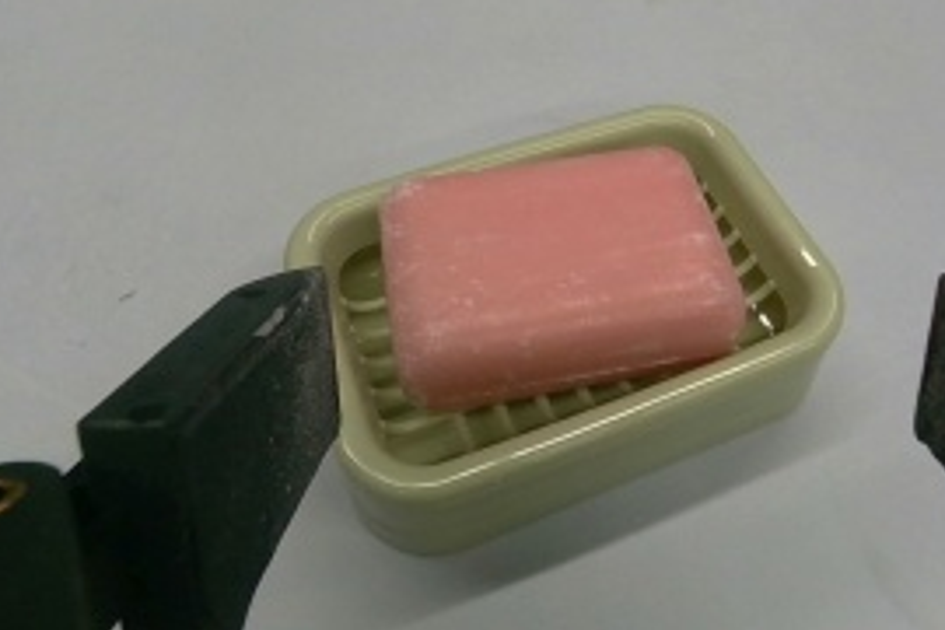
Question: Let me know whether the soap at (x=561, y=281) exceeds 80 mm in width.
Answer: no

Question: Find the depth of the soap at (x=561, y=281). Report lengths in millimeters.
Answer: About 162 mm from the camera.

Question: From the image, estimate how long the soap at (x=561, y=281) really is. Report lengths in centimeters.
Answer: close to 7.3 cm

